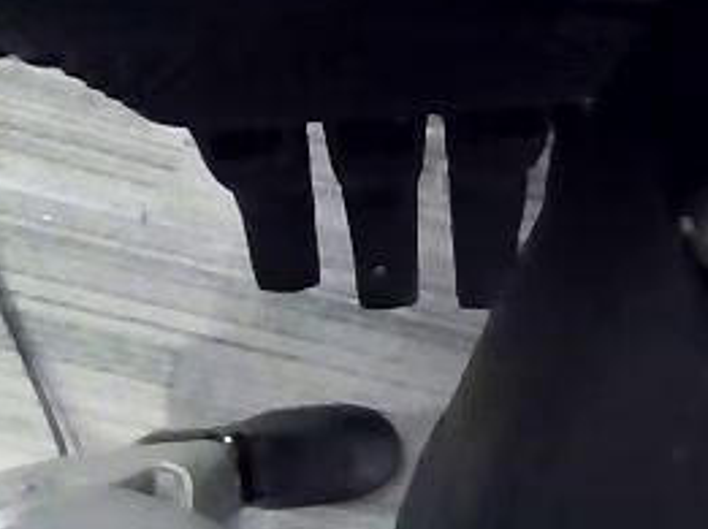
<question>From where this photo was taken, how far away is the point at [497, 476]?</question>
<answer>About 6.3 centimeters.</answer>
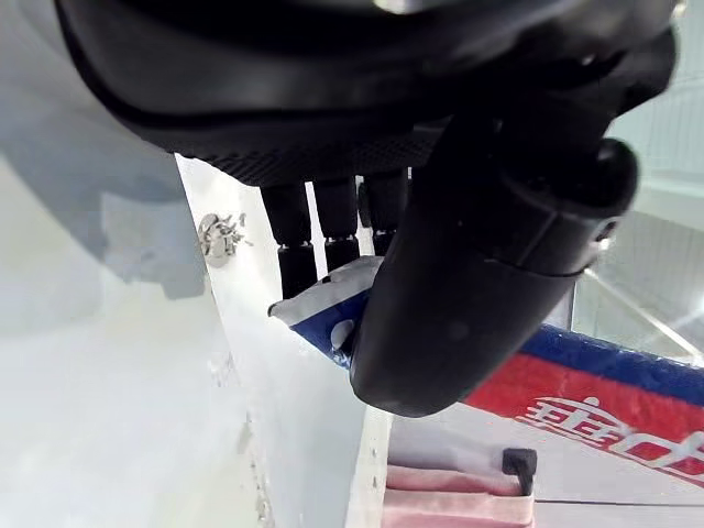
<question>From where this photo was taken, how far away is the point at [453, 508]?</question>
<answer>About 66.5 centimeters.</answer>
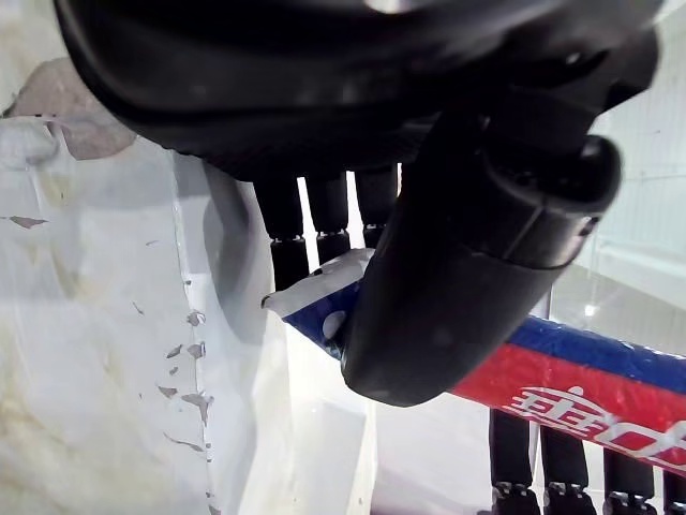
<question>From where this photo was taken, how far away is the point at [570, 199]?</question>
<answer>About 3.8 centimeters.</answer>
